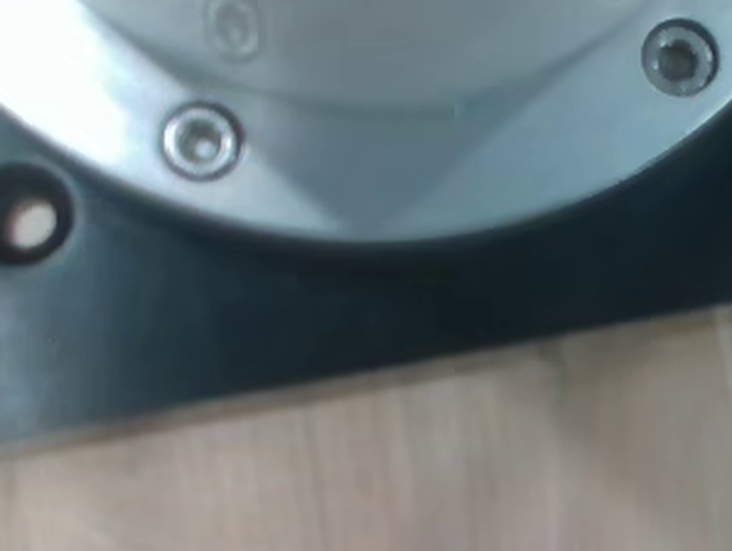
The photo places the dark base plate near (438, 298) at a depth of 16.3 centimeters.
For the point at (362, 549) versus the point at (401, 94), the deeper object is the point at (362, 549).
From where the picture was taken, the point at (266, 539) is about 17.8 centimeters away.
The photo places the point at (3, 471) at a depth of 17.9 centimeters.
